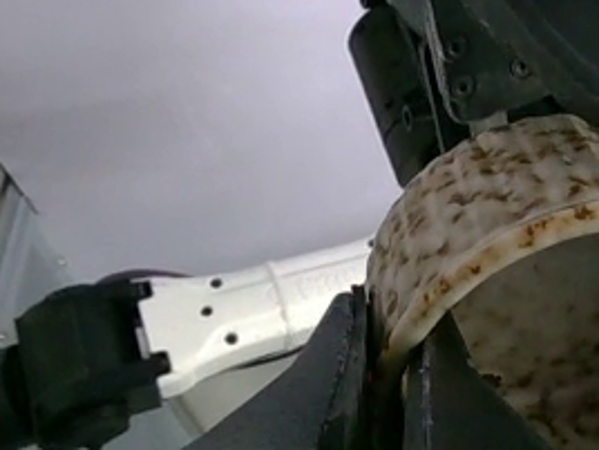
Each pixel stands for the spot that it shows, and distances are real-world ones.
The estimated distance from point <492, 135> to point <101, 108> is 678 millimetres.
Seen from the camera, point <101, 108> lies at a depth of 784 millimetres.
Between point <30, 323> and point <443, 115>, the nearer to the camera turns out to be point <443, 115>.
